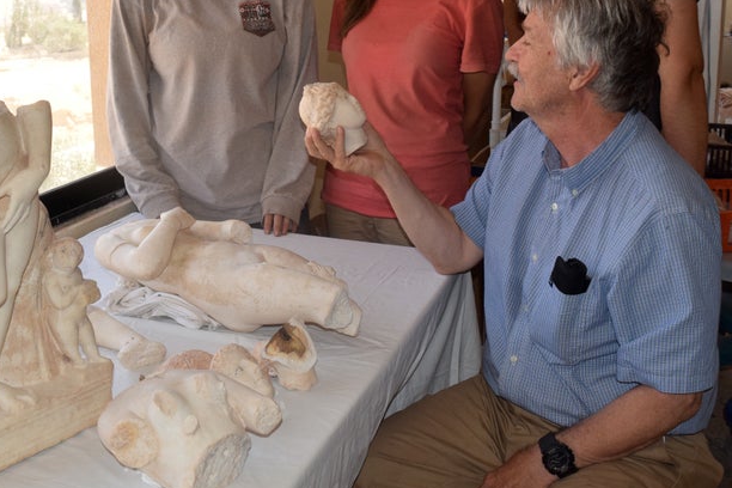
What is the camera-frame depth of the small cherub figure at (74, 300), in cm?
134.2
